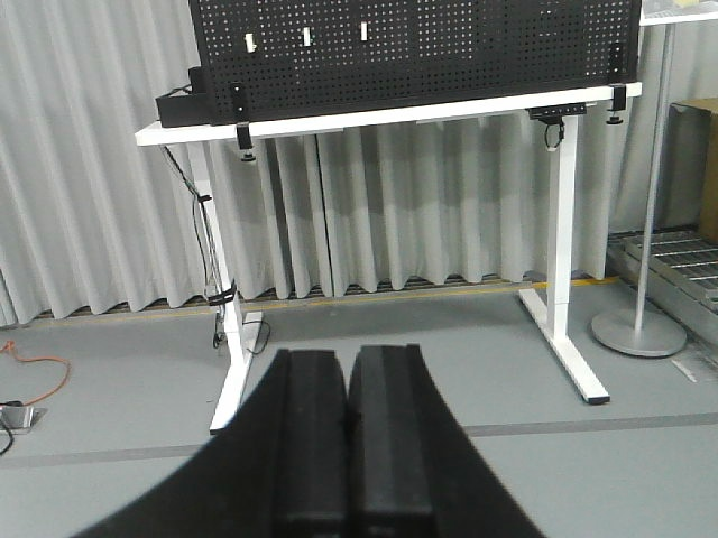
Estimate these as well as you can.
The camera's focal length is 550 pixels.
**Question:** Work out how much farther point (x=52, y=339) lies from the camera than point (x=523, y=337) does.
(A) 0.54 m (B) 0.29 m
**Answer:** (B)

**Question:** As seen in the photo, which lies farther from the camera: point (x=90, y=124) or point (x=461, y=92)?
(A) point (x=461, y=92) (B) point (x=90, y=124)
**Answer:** (B)

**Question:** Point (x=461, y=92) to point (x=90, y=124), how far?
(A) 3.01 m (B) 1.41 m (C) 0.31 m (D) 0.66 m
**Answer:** (B)

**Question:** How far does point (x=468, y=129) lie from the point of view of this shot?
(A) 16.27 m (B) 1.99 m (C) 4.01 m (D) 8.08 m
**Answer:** (B)

